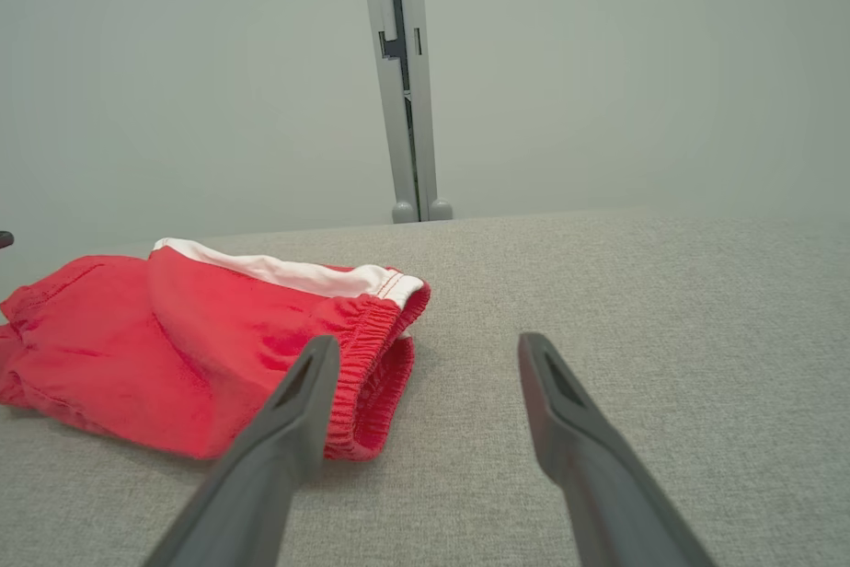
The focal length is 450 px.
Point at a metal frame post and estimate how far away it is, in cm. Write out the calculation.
Pixel: (404, 102)
Edges: (382, 103), (430, 98)
Size in pixels = sqrt((430 - 382)^2 + (103 - 98)^2) = 48 px
Physical size ≈ 7.8 cm
Distance = focal length * physical size / size in pixels = 450 * 7.8 / 48 = 73.1 cm
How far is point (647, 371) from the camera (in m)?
0.256
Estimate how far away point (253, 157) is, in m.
0.783
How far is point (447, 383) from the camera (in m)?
0.262
